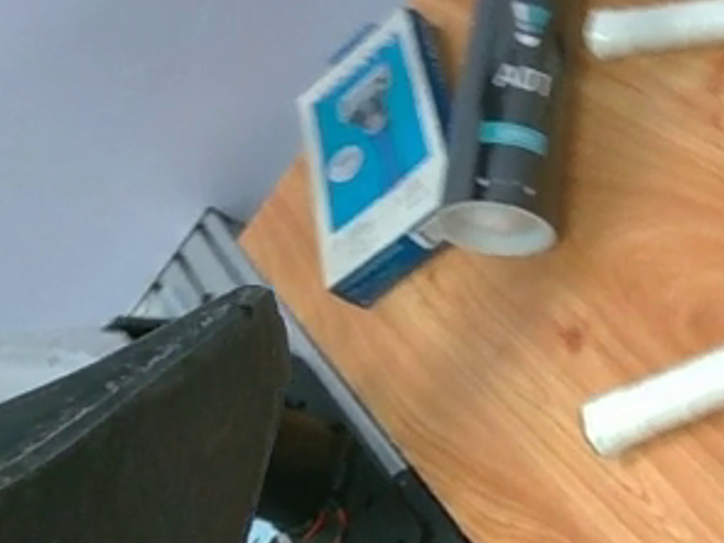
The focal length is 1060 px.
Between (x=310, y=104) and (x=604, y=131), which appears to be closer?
(x=604, y=131)

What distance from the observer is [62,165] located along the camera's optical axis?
83.6 cm

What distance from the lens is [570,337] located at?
1.852 feet

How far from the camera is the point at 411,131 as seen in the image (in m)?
0.694

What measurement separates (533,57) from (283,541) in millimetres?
521

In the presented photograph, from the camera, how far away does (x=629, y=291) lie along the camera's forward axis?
54.6 centimetres

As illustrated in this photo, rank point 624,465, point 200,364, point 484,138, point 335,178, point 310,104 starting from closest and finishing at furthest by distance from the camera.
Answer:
point 200,364, point 624,465, point 484,138, point 335,178, point 310,104

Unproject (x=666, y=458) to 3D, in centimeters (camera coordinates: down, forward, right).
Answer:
(9.0, 49.1, 14.4)

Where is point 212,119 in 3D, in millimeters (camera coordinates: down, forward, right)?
(-120, 861, -112)

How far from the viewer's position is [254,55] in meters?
0.847

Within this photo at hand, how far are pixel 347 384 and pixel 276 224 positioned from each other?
0.696 meters

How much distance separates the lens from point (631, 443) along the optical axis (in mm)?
509

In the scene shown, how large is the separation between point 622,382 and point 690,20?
20.4 cm

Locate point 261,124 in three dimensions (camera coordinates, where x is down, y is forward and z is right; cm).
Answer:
(-11.9, 87.7, -7.7)

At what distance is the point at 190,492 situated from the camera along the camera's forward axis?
8.6 cm

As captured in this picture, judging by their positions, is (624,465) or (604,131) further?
(604,131)

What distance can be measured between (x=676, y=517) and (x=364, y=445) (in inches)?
8.71

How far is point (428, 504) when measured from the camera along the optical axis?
0.595m

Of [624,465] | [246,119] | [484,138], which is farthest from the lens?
[246,119]

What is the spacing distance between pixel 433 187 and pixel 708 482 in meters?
0.262

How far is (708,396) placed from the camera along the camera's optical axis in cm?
46.4

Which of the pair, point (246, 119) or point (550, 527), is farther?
point (246, 119)

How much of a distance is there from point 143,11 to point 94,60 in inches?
1.95
